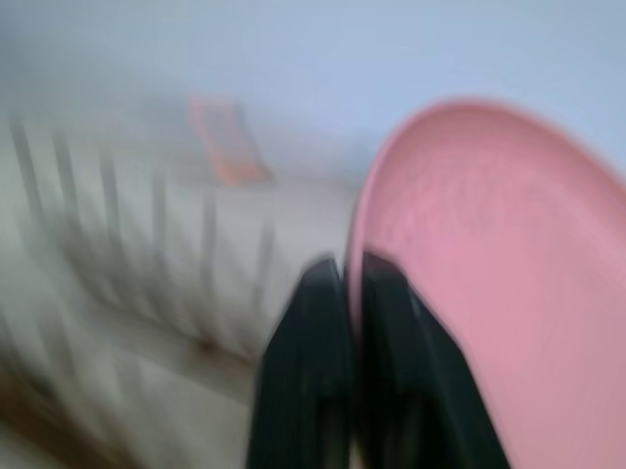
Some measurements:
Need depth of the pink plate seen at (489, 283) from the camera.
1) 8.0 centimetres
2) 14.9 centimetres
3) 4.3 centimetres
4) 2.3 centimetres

2)

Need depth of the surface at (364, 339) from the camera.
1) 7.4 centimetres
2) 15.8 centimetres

1)

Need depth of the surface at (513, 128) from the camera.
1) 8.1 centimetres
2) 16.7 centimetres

2)

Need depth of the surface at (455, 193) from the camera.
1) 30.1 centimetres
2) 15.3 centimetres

2)

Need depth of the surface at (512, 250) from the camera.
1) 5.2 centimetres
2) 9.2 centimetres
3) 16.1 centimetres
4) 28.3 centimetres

3)

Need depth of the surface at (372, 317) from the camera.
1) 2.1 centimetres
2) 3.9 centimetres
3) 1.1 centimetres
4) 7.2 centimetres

4)

